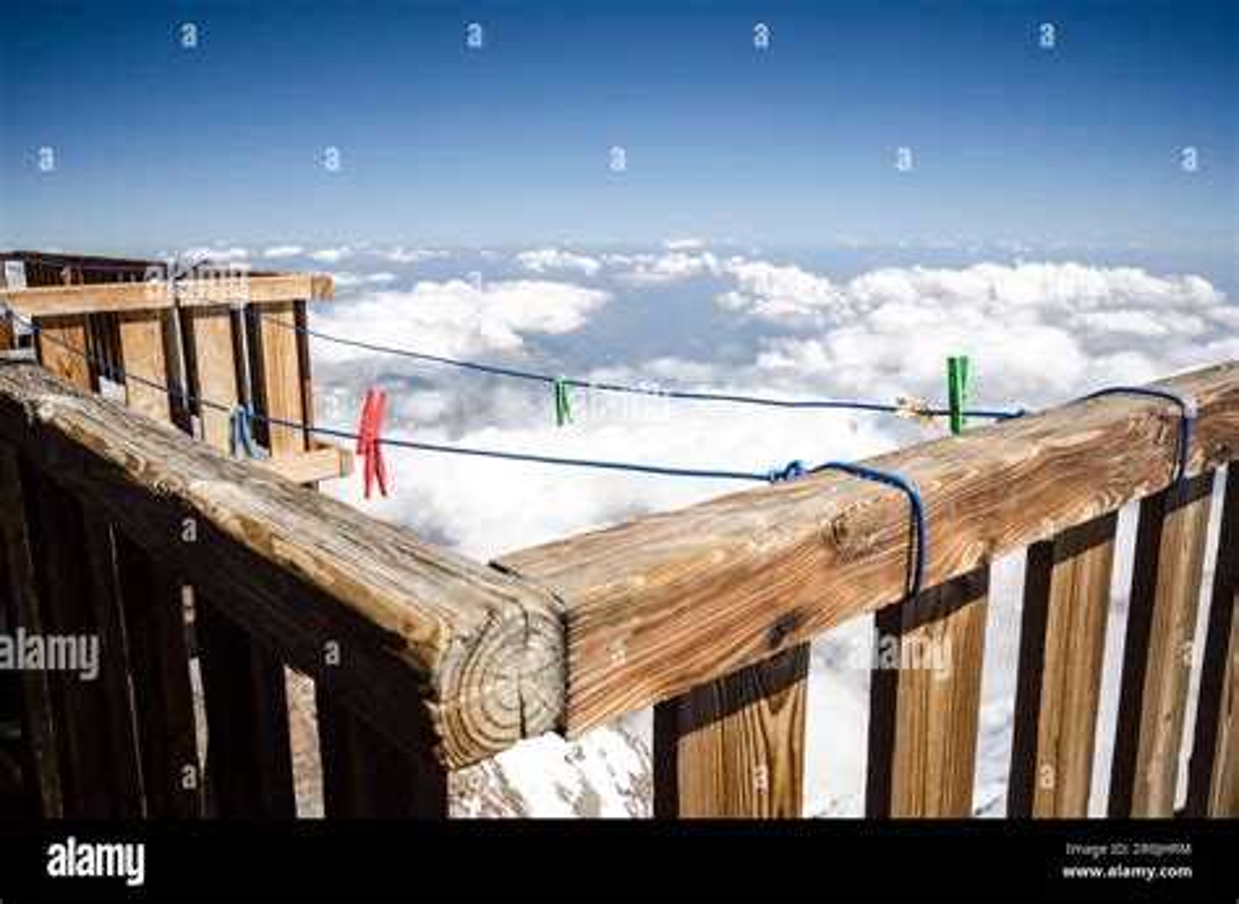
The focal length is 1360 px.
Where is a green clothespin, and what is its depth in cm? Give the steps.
Location: (958, 393)
Endpoints: (955, 356), (958, 435)
Size in pixels = sqrt((958 - 955)**2 + (435 - 356)**2) = 79 px
True size ~ 6.4 cm
Depth = focal length * true size / size in pixels = 1360 * 6.4 / 79 = 110.2 cm
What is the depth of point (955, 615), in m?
0.773
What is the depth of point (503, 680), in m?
0.641
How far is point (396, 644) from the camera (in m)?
0.640
